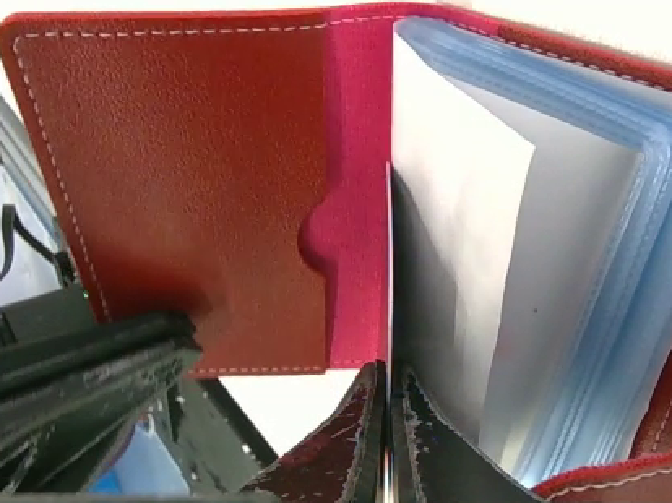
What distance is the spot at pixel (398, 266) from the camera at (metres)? Roughly 0.142m.
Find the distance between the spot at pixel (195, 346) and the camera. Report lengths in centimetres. Roughly 16.3cm.
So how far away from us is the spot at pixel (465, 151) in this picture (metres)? Roughly 0.108m.
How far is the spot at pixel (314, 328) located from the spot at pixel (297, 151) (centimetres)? Roughly 5.1cm.
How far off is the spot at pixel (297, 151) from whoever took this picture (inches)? Roughly 5.6in.
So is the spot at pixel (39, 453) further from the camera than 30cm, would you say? Nope.
